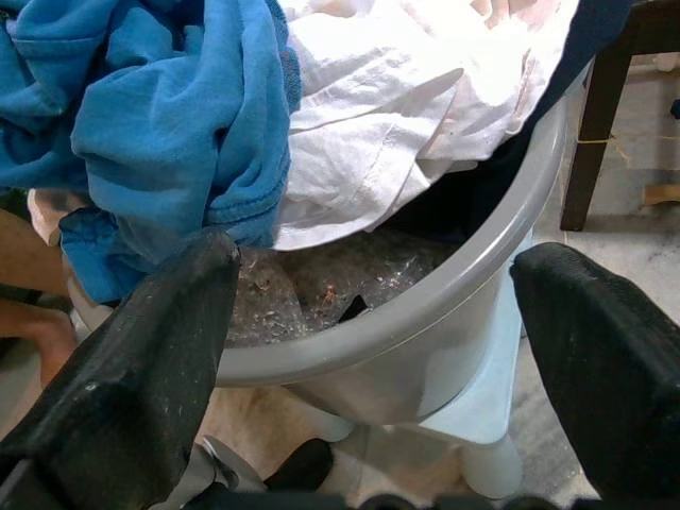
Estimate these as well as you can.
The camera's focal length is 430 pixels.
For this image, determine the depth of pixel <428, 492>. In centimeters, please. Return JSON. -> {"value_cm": 62.4}
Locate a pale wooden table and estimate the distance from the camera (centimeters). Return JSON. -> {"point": null, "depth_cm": null}
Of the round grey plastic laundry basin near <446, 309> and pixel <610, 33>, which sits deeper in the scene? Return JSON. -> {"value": "pixel <610, 33>"}
